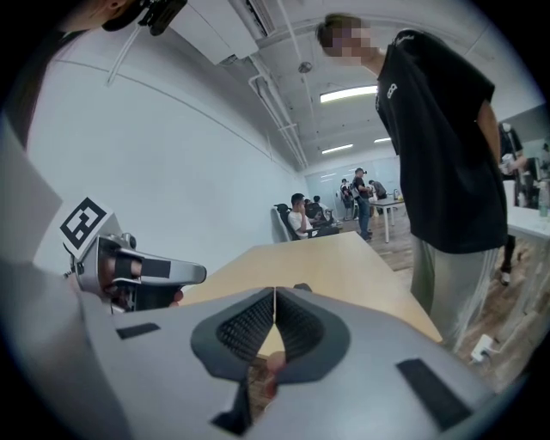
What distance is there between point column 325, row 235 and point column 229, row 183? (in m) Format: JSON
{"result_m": 1.506}
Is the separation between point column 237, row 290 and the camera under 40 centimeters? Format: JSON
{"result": false}
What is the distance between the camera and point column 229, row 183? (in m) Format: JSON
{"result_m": 1.205}
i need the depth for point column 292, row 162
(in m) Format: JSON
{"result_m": 4.601}
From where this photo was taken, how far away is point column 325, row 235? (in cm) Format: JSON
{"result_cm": 189.3}
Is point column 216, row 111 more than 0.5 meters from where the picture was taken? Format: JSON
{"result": true}
